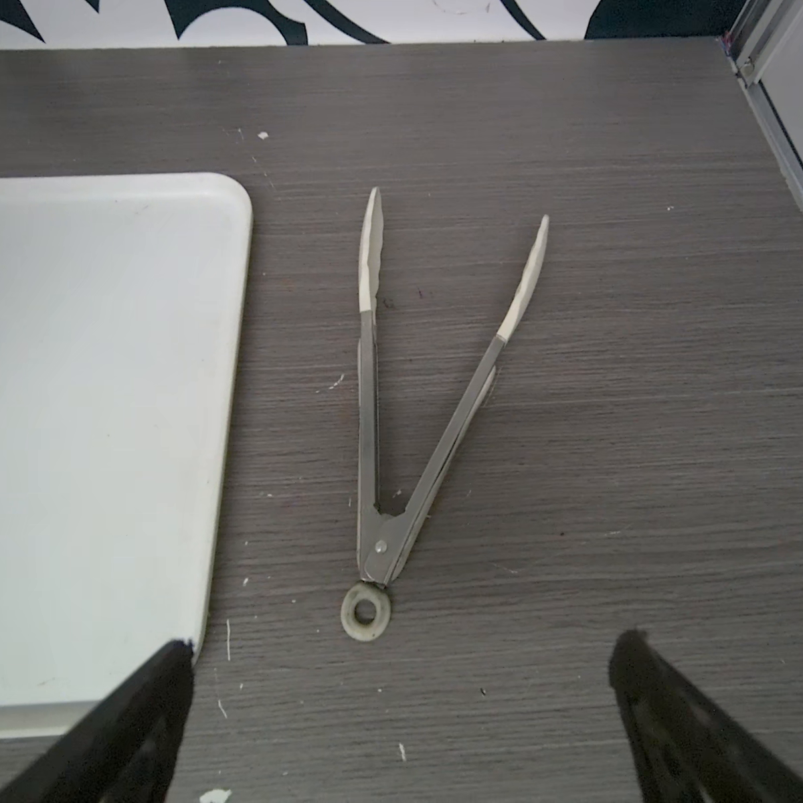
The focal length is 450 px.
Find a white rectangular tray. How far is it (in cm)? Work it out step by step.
Position in the image: (13, 458)
Opposite edges: (22, 179), (22, 735)
Size in pixels = 735 − 179 = 556 px
True size ≈ 32.4 cm
Distance from the camera = focal length × true size / size in pixels = 450 × 32.4 / 556 = 26.2 cm
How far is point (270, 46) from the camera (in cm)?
39.3
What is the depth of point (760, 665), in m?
0.212
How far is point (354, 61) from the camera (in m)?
0.385
